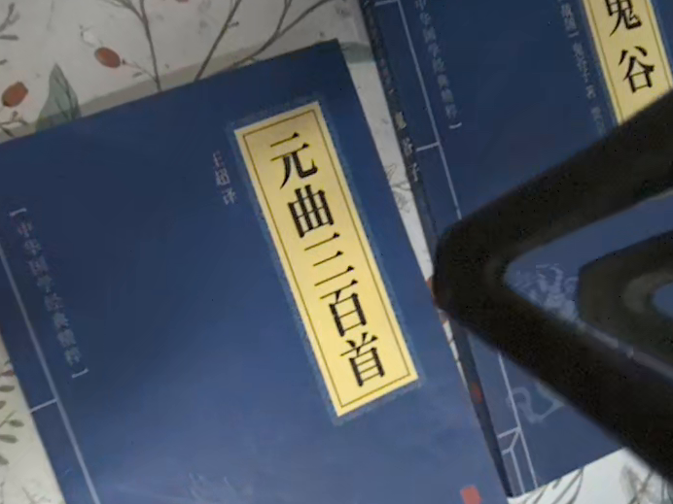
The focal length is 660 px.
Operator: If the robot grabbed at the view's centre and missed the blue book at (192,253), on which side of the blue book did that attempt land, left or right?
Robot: right
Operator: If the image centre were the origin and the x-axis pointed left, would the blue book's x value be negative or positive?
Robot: positive
